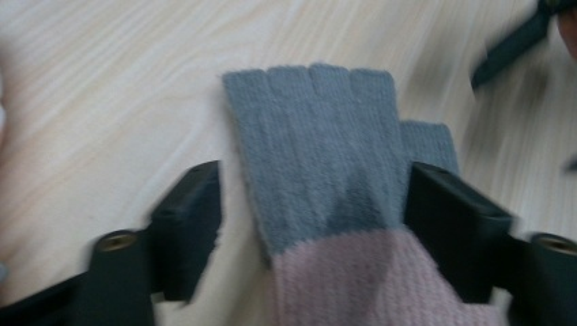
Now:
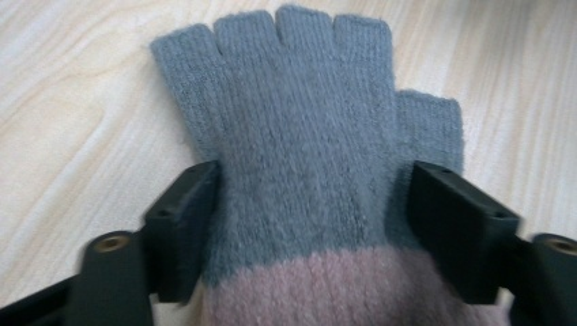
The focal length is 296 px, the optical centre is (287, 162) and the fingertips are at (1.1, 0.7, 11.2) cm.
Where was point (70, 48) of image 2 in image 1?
[167, 77]
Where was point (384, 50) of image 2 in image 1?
[389, 93]
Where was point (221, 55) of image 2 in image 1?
[273, 94]
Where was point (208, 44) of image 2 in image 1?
[265, 84]
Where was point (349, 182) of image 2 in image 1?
[365, 185]
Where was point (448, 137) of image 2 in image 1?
[443, 150]
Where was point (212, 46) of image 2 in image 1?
[268, 87]
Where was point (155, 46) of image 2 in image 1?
[227, 78]
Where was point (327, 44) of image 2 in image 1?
[346, 91]
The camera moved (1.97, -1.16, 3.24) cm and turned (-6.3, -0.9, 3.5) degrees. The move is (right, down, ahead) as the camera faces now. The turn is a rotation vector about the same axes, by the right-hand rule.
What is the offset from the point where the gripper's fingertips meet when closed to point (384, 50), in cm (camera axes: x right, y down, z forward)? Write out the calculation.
In image 1: (389, 93)
Lens distortion: small
With the camera's turn undone = (389, 93) rotated by (6.3, 0.9, -3.5) degrees = (392, 51)
Disparity in x = 392 − 384 = 8 px, too small to triangulate
Depth by eye ≈ 11.0 cm
Right of the camera = (x − centre x) × depth ÷ focal length = (384 − 287) × 11.0 ÷ 296 = 3.6 cm
Down from the camera = (y − centre y) × depth ÷ focal length = (50 − 162) × 11.0 ÷ 296 = -4.2 cm
From the fingertips = (right, down, depth) − fingertips = (3.6, -4.2, 11.0) − (1.1, 0.7, 11.2) = (2.5, -4.9, -0.2) cm
If I closed now, would that point be between the fingertips? no
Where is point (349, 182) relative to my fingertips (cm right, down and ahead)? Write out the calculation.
In image 1: (365, 185)
Lens distortion: small
With the camera's turn undone = (365, 185) rotated by (6.3, 0.9, -3.5) degrees = (370, 147)
Disparity in y = 147 − 182 = -35 px
Pixels from centre = 147 − 162 = -15 px
Depth = (focal length × move down − pixels from centre × move ahead) ÷ disparity = (296 × (-1.16) − (-15) × 3.24) ÷ (-35) = (-343.36 − (-48.6)) ÷ (-35) = -294.76 ÷ (-35) = 8.4 cm
Right of the camera = (x − centre x) × depth ÷ focal length = (349 − 287) × 8.4 ÷ 296 = 1.8 cm
Down from the camera = (y − centre y) × depth ÷ focal length = (182 − 162) × 8.4 ÷ 296 = 0.6 cm
From the fingertips = (right, down, depth) − fingertips = (1.8, 0.6, 8.4) − (1.1, 0.7, 11.2) = (0.7, -0.1, -2.8) cm
If I closed now, would that point be between the fingertips? maybe
